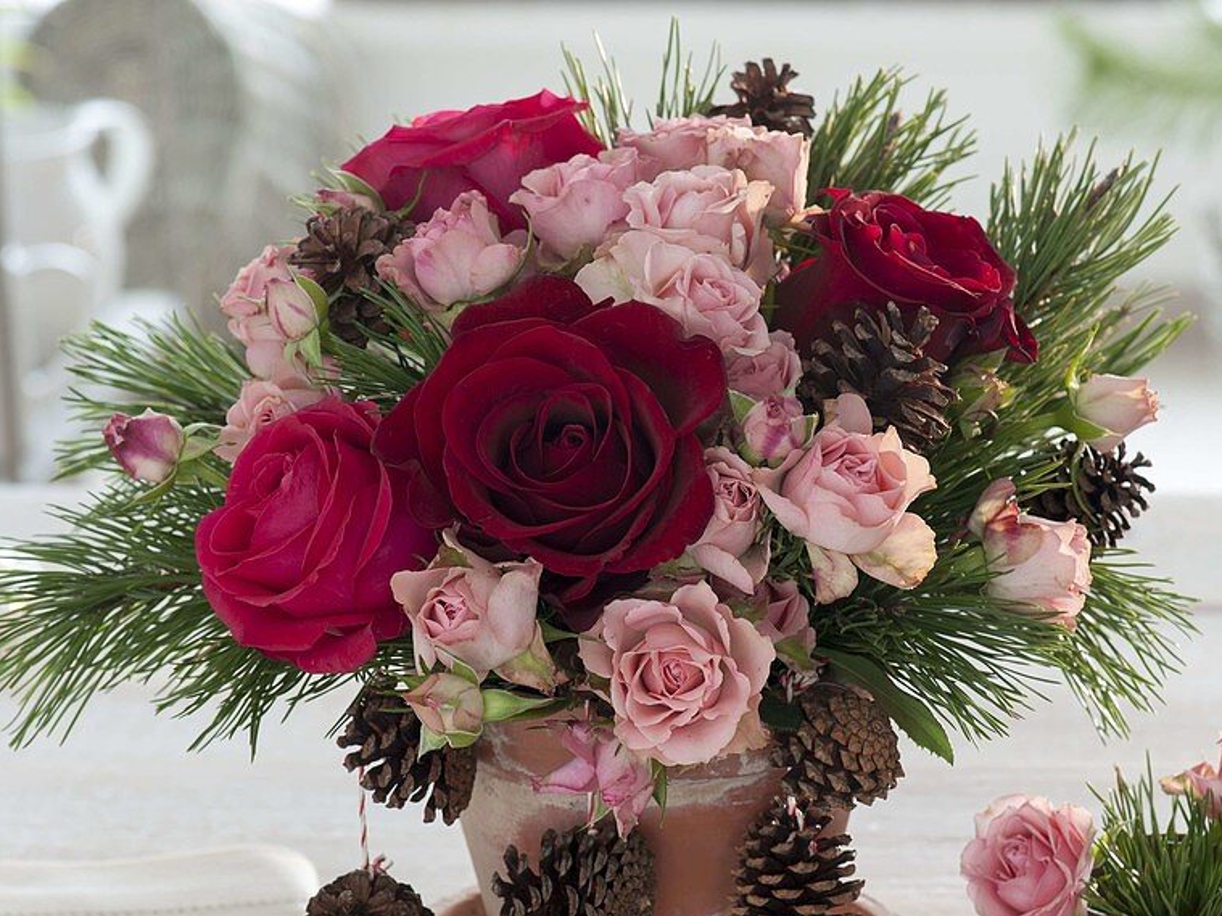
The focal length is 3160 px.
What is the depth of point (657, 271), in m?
0.833
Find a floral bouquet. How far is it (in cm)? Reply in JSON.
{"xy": [630, 478], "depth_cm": 81.4}
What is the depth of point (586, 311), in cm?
84.6
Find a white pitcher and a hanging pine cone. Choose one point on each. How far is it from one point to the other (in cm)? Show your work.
White pitcher: at (31, 181), depth ~ 223.3 cm
Hanging pine cone: at (582, 894), depth ~ 89.4 cm
Gap in the image plane ~ 57.0 cm
Depth gap = 223.3 - 89.4 = 133.9 cm
Distance = sqrt(gap in the image plane**2 + depth gap**2) = sqrt(57.0**2 + 133.9**2) = 145.5 cm
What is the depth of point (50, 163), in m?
2.239
